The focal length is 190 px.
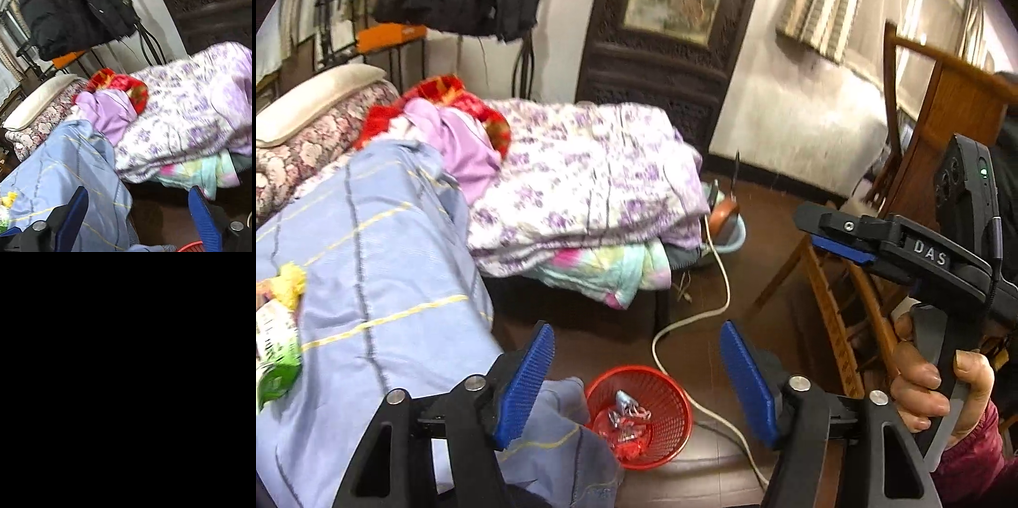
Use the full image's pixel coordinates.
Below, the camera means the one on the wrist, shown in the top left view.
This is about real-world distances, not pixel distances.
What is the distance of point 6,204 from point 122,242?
0.354 metres

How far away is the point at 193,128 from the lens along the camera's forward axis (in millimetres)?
427

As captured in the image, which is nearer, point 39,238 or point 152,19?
point 39,238

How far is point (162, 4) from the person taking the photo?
1114 millimetres

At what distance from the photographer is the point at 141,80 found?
105.9 cm

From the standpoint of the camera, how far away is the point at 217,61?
0.682m

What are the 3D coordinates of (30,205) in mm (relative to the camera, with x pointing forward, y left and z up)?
(378, 236, -185)

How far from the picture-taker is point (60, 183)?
0.393m

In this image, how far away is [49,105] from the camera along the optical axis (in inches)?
52.87

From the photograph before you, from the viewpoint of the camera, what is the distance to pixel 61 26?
0.807 metres

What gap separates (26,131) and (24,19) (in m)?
0.750

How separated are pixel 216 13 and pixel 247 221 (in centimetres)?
100.4

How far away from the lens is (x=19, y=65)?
2.660m

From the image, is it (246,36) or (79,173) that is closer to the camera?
(79,173)

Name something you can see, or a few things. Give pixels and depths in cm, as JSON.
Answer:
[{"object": "sheet", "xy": [66, 165], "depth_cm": 46.6}]

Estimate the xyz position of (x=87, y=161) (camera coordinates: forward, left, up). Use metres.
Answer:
(0.584, 0.126, -0.114)

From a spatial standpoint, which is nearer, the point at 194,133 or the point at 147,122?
the point at 194,133

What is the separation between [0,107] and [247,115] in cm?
355.6
